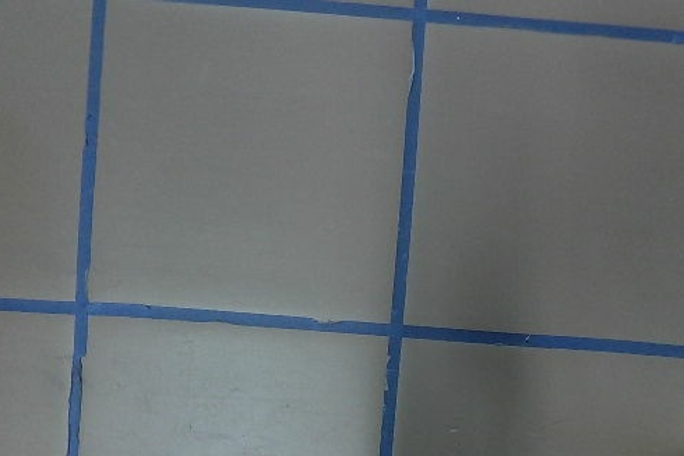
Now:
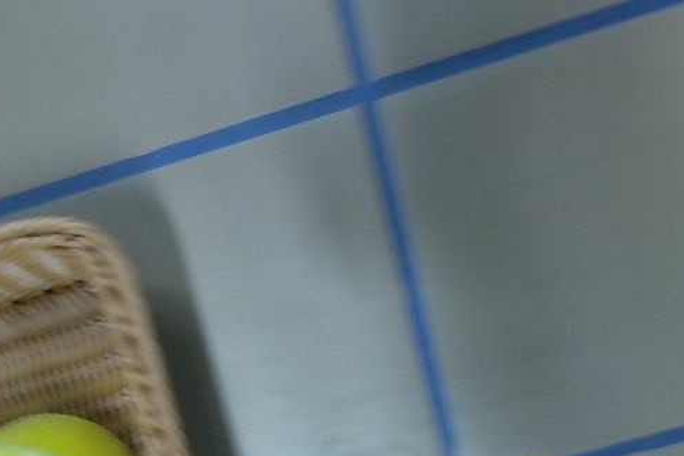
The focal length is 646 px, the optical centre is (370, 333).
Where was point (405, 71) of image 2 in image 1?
out of view
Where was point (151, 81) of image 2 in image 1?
out of view
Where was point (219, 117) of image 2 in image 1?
out of view
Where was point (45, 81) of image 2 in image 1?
out of view
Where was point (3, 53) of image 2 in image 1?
out of view
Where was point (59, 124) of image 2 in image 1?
out of view
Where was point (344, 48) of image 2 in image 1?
out of view
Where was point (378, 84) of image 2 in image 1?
out of view
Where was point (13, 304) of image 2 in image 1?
out of view
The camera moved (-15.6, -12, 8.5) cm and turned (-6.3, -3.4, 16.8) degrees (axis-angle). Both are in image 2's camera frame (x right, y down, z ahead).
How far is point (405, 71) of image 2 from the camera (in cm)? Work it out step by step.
Same point in image 1: out of view, so can't triangulate
Depth by eye ≈ 37.7 cm
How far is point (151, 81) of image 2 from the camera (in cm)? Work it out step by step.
Same point in image 1: out of view, so can't triangulate
Depth by eye ≈ 37.9 cm
